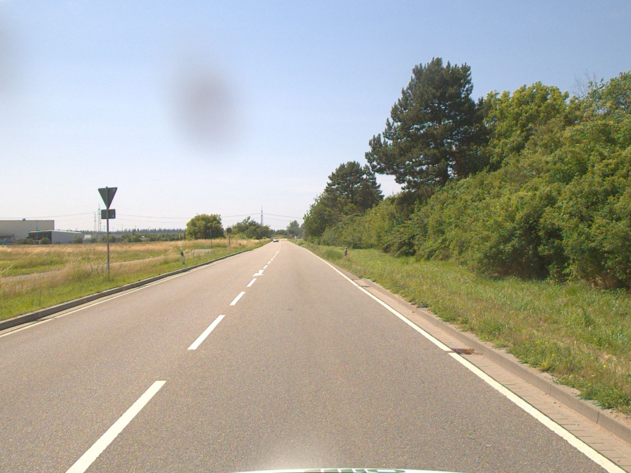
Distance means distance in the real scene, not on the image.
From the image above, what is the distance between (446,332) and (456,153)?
37.3 meters

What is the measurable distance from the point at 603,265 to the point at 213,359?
11.2 meters

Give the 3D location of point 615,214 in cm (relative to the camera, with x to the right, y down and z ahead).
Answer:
(705, -49, 1490)

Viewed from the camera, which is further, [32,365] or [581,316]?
[581,316]

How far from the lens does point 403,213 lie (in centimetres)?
4286

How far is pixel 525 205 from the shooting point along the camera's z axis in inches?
720

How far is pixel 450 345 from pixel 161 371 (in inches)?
163

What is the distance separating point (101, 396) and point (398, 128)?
128ft

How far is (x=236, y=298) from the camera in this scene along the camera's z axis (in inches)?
661

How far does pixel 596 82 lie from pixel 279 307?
733 inches

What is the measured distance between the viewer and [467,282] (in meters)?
18.6

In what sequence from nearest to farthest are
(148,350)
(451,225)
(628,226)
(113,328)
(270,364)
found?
(270,364) → (148,350) → (113,328) → (628,226) → (451,225)

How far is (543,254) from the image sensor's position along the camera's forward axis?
20.4 metres

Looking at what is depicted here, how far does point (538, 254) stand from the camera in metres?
20.6

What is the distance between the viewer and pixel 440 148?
133 ft

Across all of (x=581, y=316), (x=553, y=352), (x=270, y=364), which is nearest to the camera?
(x=553, y=352)

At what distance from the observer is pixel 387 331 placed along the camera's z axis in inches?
418

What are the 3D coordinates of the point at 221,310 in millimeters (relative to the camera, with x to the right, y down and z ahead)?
(-2081, 1544, 14055)

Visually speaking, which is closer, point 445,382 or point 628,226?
point 445,382

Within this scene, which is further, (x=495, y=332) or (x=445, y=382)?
(x=495, y=332)

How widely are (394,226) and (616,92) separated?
2036cm

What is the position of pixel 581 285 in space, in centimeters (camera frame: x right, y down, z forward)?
(621, 110, 1479)

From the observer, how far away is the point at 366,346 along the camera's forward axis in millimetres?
9103
